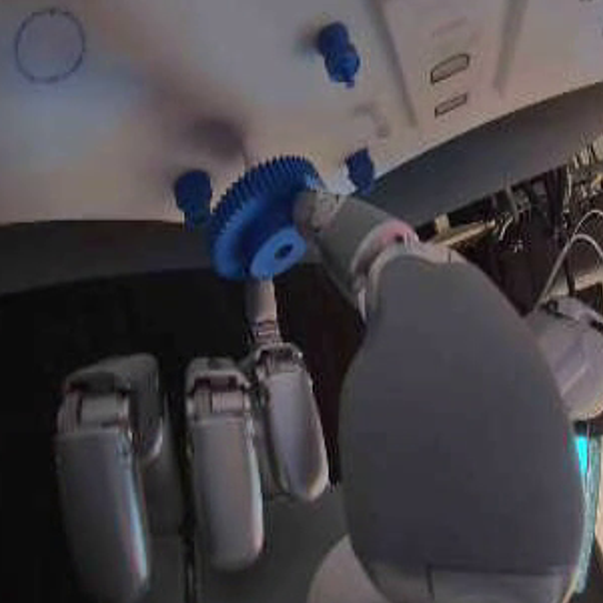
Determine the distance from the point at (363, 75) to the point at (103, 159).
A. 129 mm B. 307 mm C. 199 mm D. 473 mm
A

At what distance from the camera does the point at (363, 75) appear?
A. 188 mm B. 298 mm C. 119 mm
C

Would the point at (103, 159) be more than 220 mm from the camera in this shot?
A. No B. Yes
A

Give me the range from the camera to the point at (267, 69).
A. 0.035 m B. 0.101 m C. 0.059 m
B

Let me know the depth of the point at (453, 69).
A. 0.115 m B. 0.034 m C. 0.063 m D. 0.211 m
A

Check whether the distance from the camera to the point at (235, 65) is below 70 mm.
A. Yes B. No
B

